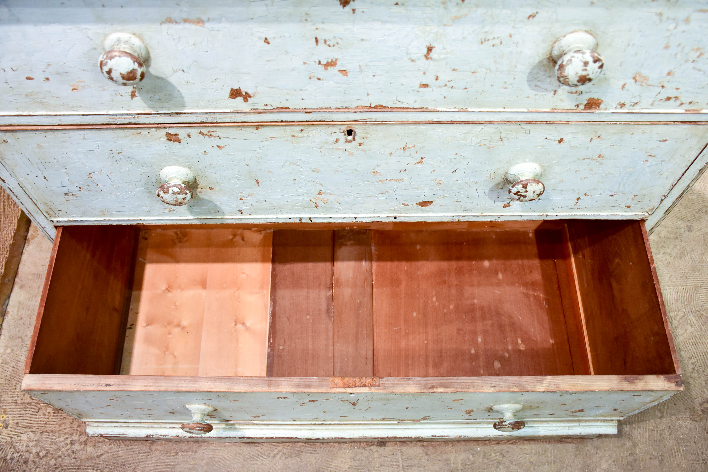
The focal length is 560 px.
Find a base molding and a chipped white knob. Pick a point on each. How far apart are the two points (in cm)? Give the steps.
Base molding: pixel (345, 431), depth ≈ 101.3 cm
Chipped white knob: pixel (577, 59), depth ≈ 61.9 cm
Difference in the image plane ≈ 60.7 cm
Depth difference = 101.3 − 61.9 = 39.4 cm
Straight-line distance = √(difference in the image plane² + depth difference²) = √(60.7² + 39.4²) = 72.4 cm
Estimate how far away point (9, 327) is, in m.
1.161
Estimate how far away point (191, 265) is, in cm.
111.9
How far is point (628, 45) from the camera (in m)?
0.646
